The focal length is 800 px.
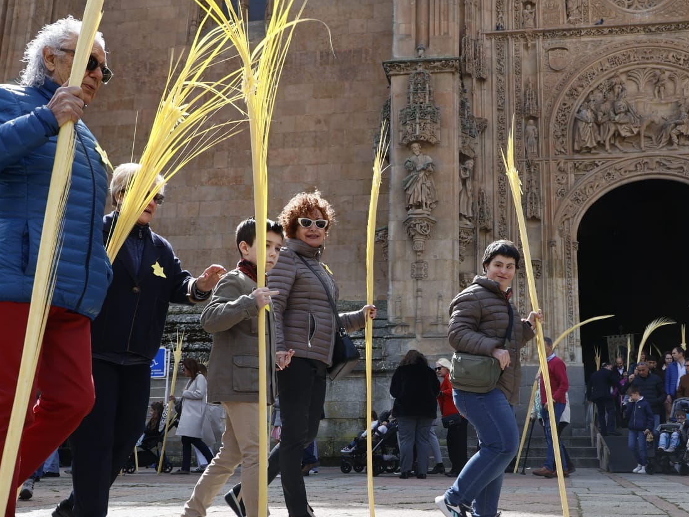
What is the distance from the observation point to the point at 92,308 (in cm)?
274

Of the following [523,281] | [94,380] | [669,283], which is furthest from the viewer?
[669,283]

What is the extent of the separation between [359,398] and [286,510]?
7.40m

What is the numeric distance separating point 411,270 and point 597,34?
592cm

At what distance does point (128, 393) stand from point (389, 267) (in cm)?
952

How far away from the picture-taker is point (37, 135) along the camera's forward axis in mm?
2491

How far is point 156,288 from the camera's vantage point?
384cm

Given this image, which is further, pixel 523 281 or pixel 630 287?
pixel 630 287

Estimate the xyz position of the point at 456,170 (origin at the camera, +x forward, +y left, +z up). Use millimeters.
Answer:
(13087, -1847, 1437)

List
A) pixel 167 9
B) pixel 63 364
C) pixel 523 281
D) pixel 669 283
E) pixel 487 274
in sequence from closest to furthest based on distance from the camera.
pixel 63 364
pixel 487 274
pixel 523 281
pixel 167 9
pixel 669 283

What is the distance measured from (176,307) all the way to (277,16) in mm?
12364

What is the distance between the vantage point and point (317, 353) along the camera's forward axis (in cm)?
381

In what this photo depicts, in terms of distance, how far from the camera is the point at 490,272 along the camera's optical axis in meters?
4.29

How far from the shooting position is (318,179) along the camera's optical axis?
14944 mm

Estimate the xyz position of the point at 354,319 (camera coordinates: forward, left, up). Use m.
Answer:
(4.43, -0.06, -0.34)

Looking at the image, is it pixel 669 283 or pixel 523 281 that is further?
pixel 669 283

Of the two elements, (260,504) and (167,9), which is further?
(167,9)

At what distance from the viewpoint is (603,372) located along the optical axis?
1119cm

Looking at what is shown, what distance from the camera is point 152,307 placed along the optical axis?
3.78 metres

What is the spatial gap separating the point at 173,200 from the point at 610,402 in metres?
8.88

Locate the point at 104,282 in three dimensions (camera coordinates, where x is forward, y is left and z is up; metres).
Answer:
(2.80, 0.80, -0.09)

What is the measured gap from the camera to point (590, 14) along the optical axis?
14818 millimetres

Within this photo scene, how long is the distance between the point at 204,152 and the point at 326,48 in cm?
306
